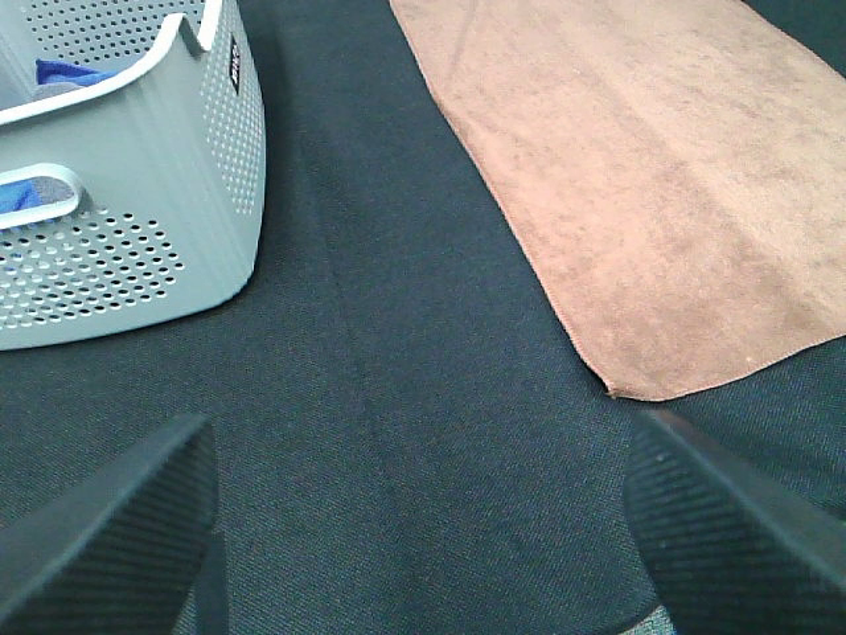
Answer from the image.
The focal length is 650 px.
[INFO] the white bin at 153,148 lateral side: left
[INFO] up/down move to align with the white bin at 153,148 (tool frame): up: 1.7 cm
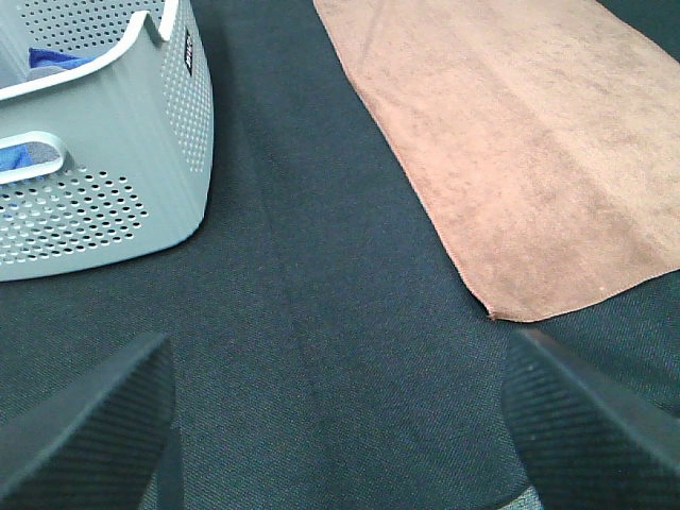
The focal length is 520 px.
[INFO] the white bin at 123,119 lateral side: left
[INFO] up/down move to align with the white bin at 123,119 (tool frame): up: 1.7 cm
